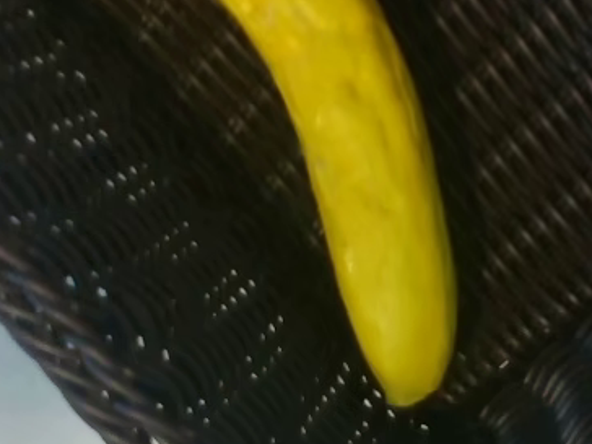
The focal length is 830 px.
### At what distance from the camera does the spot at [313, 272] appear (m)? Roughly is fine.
0.29 m

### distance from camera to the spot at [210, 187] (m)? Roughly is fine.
0.29 m

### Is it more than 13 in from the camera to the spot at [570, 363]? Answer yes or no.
no

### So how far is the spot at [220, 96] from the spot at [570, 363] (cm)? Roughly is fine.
15 cm

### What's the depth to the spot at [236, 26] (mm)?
294 mm

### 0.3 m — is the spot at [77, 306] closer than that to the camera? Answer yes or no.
yes

